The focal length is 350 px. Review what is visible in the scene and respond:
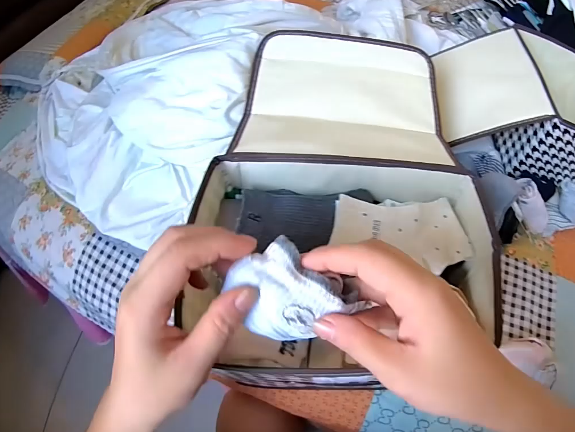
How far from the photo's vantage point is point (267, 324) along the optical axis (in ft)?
0.63

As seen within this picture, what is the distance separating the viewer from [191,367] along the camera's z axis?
0.17 m

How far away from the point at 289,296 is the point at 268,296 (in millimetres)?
12

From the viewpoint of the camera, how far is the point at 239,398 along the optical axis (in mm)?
401

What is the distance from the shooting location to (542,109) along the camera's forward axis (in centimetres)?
37.5

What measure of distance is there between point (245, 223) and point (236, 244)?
0.13 m

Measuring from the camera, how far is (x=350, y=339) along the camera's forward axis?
176mm

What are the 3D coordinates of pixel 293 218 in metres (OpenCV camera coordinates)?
(0.006, 0.002, 0.341)

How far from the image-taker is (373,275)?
0.17 metres

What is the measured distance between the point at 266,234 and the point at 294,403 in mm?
198

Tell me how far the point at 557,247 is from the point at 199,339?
541 mm

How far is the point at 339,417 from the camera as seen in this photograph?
342mm

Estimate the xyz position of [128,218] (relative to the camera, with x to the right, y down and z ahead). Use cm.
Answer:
(-21.8, -0.1, 44.4)

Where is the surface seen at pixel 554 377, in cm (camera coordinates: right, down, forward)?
(28.9, 17.5, 27.1)

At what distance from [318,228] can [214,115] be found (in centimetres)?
19.5

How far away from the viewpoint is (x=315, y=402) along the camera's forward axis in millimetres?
350

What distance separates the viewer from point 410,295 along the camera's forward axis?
0.533 feet
